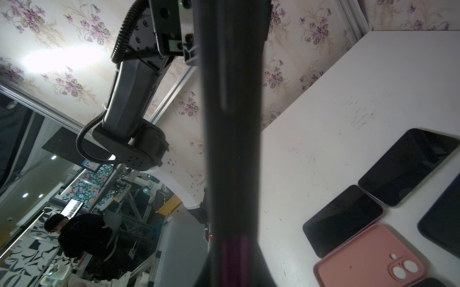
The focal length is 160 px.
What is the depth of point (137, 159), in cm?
37.2
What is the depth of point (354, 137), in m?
0.397
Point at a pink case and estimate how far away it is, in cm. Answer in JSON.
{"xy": [360, 264], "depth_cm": 27.0}
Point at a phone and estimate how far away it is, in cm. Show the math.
Location: (352, 211)
Endpoints: (310, 242), (370, 197)
Size in pixels = sqrt((370 - 310)^2 + (242 - 197)^2) = 75 px
Physical size ≈ 14.3 cm
Distance = focal length * physical size / size in pixels = 160 * 14.3 / 75 = 30.5 cm
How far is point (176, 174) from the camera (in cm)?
47.6
